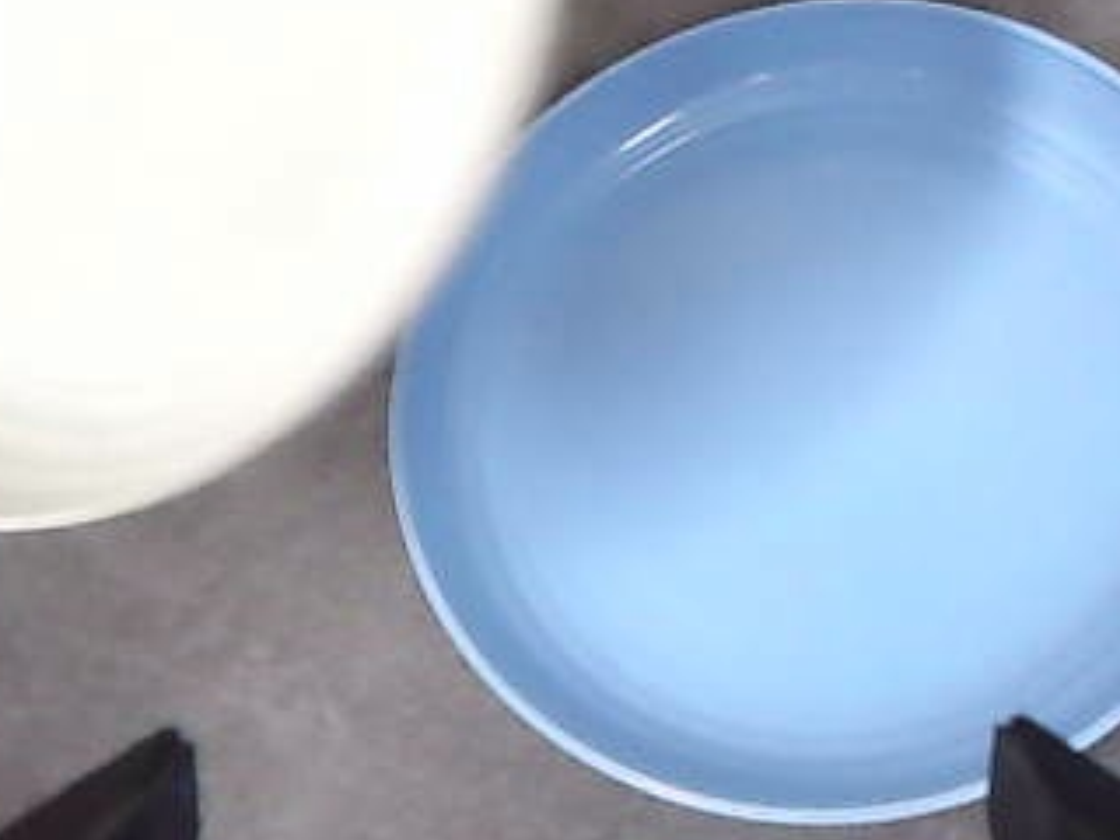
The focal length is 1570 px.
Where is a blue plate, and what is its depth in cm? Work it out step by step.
Position in the image: (845, 404)
Edge pixels: (628, 782), (1076, 51)
Apparent size = √((1076 - 628)² + (782 - 51)²) = 857 px
Physical size ≈ 19.7 cm
Depth = focal length × physical size / apparent size = 1570 × 19.7 / 857 = 36.1 cm
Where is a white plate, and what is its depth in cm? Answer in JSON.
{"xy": [92, 36], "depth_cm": 28.1}
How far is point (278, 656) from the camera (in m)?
0.39
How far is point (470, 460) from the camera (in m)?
0.38
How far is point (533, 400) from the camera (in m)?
0.39
